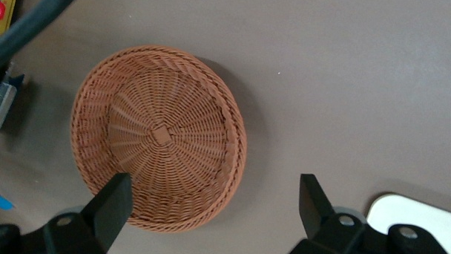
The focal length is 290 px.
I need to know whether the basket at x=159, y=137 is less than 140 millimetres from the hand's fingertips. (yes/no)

no

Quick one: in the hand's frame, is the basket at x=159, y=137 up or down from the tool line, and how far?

down 85 millimetres

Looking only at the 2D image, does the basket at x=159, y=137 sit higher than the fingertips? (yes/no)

yes

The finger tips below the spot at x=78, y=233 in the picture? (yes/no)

no

